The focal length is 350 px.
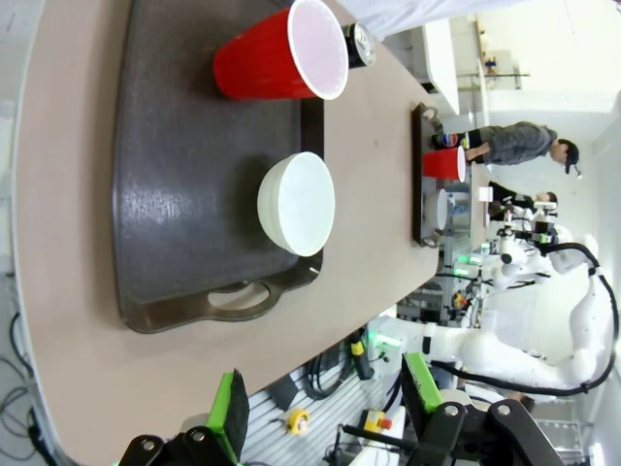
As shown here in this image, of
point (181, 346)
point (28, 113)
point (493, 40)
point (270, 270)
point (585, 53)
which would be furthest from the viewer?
point (493, 40)

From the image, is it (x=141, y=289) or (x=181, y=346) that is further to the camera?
(x=181, y=346)

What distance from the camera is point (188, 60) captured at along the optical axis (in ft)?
0.953

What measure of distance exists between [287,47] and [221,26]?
0.129 m

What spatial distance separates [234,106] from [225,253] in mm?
155

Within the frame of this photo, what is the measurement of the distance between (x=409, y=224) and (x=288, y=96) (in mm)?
661

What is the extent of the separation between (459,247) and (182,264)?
8.988 feet

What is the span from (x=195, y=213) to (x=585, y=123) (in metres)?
4.510

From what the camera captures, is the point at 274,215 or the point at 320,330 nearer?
the point at 274,215

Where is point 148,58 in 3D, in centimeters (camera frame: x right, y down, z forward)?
(-13.9, -15.5, 25.4)

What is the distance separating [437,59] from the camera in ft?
3.959

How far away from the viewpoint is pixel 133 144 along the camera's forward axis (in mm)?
255

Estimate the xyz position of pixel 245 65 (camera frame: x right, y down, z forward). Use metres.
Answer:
(-0.057, -0.152, 0.281)

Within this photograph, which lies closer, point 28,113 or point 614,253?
point 28,113

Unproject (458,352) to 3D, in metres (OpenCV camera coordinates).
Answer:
(0.450, 0.348, 0.967)

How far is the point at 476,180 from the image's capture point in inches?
90.98

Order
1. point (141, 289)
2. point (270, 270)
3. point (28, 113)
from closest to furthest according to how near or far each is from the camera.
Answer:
1. point (28, 113)
2. point (141, 289)
3. point (270, 270)

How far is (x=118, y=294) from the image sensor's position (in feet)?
0.770

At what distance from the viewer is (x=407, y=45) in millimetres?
1149

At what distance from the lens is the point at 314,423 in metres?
0.823

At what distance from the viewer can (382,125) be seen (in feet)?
2.283

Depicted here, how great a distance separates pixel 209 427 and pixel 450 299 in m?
2.609

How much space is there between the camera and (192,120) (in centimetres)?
30.4
